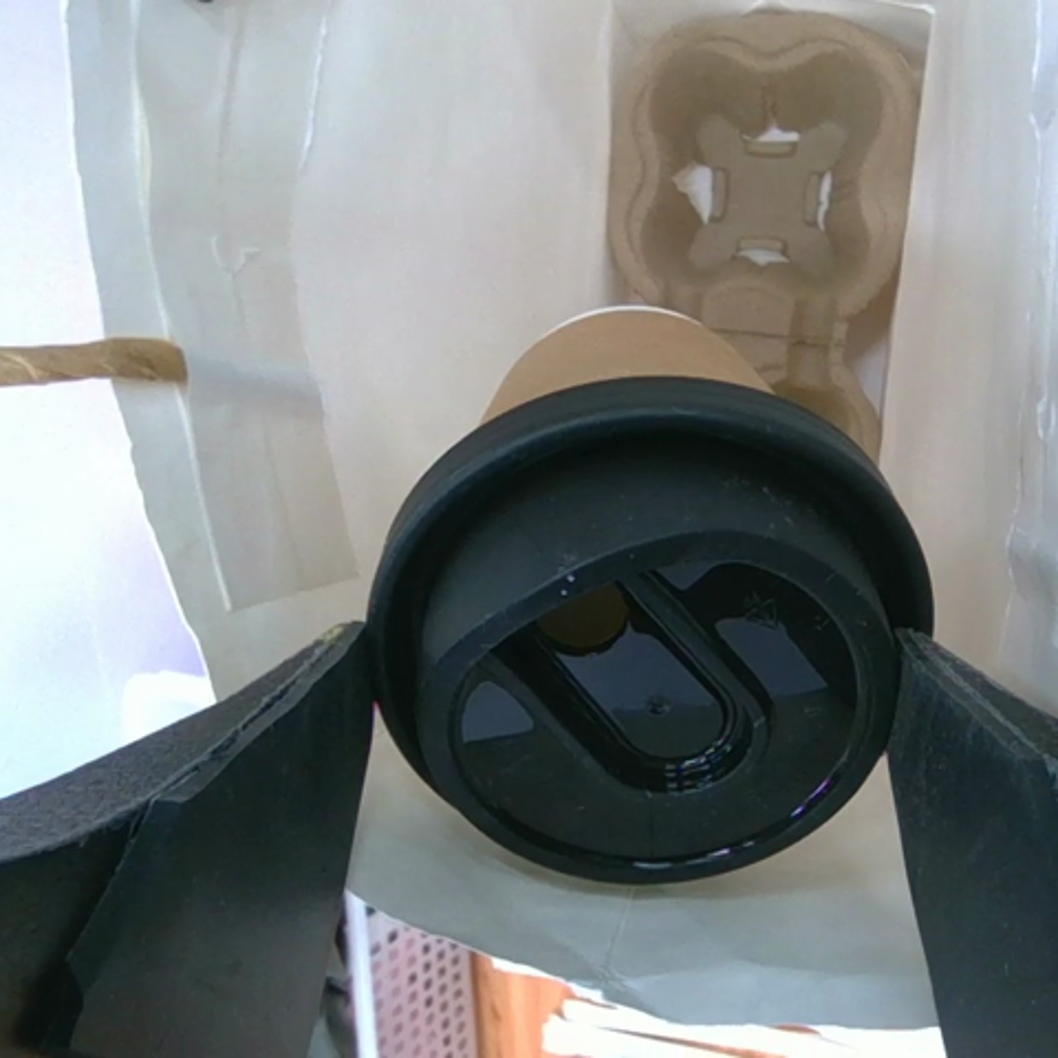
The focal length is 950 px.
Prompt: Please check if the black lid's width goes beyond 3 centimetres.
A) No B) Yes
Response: B) Yes

